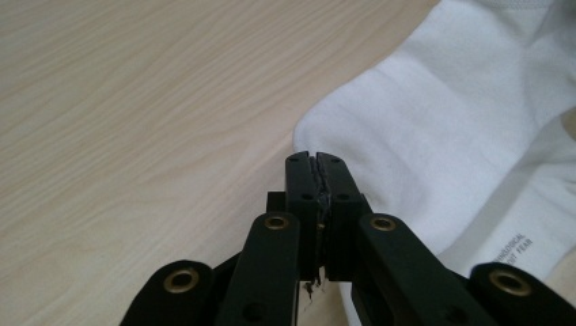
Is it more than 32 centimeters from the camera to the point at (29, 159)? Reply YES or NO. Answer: NO
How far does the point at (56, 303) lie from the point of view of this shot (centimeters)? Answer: 15
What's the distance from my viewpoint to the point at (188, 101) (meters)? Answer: 0.22
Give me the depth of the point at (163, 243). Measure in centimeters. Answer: 17
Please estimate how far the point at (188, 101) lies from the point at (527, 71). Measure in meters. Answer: 0.21
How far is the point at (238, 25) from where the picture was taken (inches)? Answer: 10
